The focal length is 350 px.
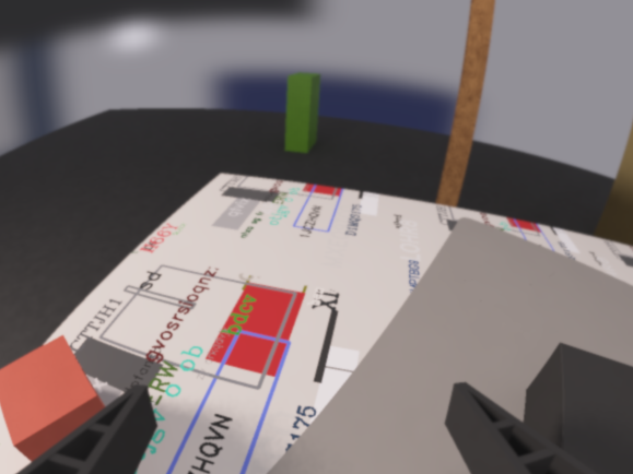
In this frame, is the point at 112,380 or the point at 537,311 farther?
the point at 537,311

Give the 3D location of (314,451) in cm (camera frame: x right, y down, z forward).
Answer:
(-0.1, 9.9, 14.2)

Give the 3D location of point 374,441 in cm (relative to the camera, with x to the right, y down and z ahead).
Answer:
(2.8, 9.8, 14.8)

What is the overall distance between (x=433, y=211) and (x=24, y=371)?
38.0 cm

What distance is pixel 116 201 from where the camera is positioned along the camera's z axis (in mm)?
2041

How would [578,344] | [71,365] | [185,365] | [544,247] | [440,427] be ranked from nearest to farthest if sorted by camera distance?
1. [71,365]
2. [440,427]
3. [185,365]
4. [578,344]
5. [544,247]

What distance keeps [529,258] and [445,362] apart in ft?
0.582

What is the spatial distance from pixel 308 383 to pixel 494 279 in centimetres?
18.3

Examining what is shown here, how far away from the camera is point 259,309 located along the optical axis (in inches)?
8.92

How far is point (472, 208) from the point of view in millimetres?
2294

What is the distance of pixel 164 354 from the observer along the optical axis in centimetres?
18.6

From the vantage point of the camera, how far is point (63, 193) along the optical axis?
212.0 cm

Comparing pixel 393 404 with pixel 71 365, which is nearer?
pixel 71 365

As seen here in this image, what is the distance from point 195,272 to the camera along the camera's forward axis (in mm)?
255

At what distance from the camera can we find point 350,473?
13.3cm

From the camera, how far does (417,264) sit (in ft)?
0.929

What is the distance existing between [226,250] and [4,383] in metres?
0.198
